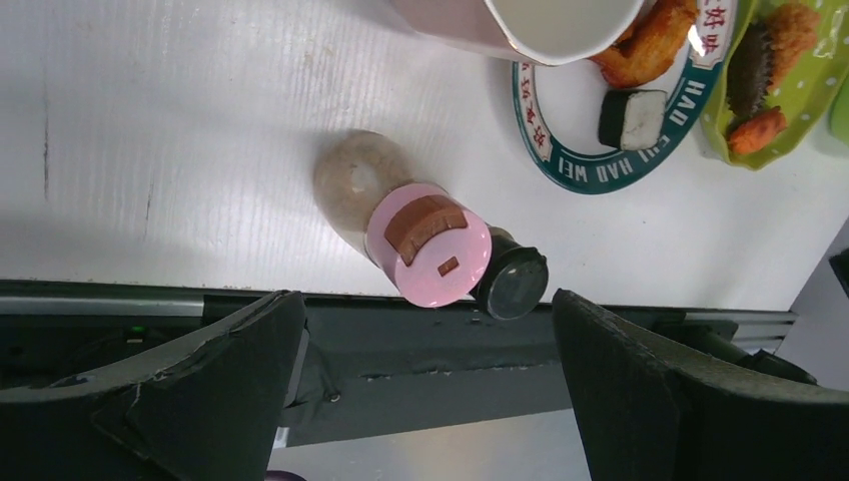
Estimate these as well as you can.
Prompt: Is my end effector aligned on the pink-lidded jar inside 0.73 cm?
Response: No.

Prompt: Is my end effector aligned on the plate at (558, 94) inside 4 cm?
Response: No.

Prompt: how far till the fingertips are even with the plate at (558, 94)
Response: Around 18.6 cm.

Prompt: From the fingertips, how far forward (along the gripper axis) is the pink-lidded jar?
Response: Around 4.8 cm.

